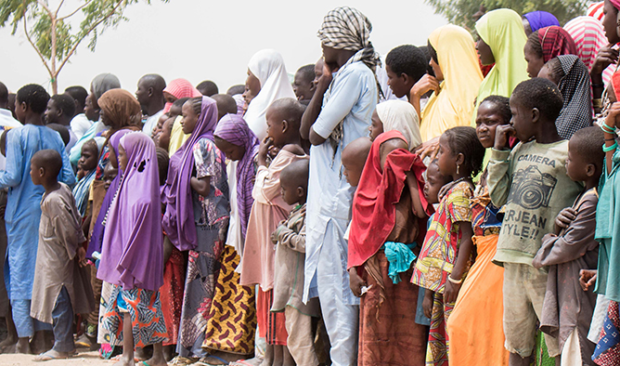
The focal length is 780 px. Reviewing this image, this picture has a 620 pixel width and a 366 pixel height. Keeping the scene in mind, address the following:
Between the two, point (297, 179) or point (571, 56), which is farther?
point (297, 179)

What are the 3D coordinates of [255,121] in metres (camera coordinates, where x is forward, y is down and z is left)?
(7.22, -0.57, 0.50)

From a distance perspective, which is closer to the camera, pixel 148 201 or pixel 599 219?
pixel 599 219

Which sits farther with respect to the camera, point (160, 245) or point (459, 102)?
point (160, 245)

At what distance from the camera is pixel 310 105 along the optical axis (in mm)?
5914

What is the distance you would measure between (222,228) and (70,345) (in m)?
1.96

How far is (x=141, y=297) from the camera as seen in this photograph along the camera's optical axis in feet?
22.1

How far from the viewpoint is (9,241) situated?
308 inches

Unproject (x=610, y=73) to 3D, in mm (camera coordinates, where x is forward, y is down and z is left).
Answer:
(4898, -682, -1876)

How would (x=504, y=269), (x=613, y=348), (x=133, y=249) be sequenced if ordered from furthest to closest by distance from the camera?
(x=133, y=249), (x=504, y=269), (x=613, y=348)

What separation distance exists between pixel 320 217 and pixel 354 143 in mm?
609

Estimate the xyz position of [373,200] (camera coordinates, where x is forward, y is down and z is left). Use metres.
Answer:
(5.27, 0.12, -0.43)

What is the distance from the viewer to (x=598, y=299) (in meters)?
3.88

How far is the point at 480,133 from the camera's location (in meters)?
4.47

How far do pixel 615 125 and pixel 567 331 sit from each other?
41.8 inches

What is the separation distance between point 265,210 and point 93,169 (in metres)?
2.64

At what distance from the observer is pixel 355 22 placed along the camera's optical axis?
6.03 meters

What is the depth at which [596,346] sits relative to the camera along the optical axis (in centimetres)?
377

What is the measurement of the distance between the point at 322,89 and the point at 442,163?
1405mm

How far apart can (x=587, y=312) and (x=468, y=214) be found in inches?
38.5

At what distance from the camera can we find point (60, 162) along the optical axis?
7668 millimetres

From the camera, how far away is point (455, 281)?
4729 millimetres

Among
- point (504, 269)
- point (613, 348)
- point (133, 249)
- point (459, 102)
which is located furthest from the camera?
point (133, 249)
